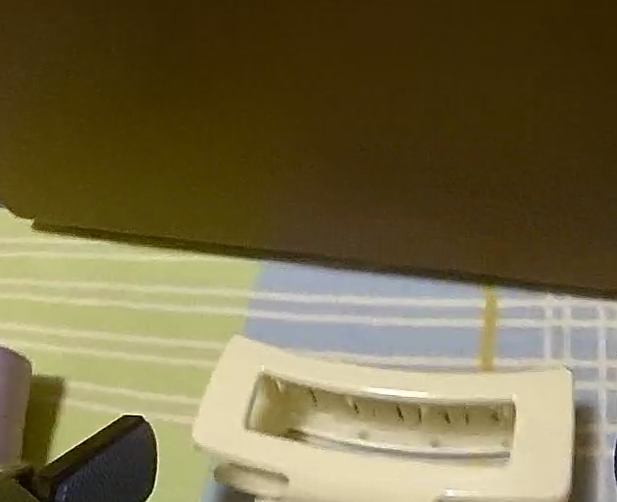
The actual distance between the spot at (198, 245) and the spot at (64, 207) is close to 1.9 in.
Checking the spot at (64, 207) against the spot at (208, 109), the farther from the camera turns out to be the spot at (64, 207).
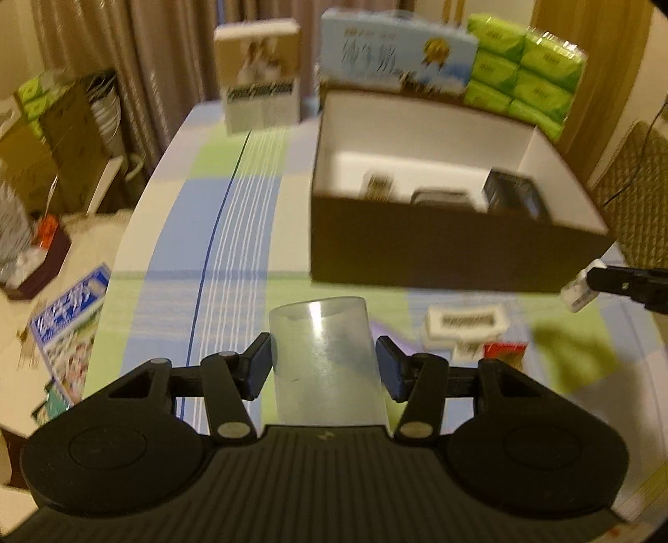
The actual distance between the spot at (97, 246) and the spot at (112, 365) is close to 23.6 in.
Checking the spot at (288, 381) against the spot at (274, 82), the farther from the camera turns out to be the spot at (274, 82).
